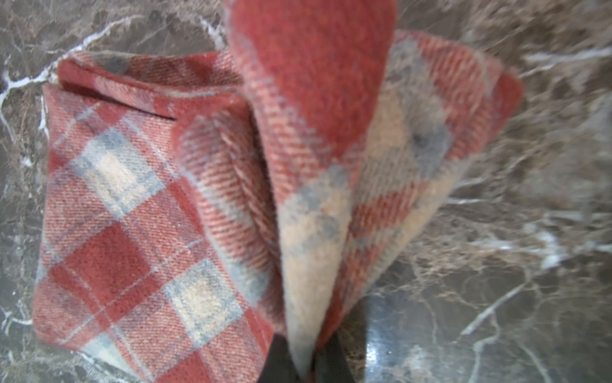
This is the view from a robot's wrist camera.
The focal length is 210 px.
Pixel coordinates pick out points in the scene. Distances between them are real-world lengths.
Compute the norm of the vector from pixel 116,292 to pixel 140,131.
9.7 centimetres.
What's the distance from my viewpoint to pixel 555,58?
10.8 centimetres.
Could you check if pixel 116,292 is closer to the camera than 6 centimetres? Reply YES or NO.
NO.
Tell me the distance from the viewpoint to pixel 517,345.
12.2 centimetres.
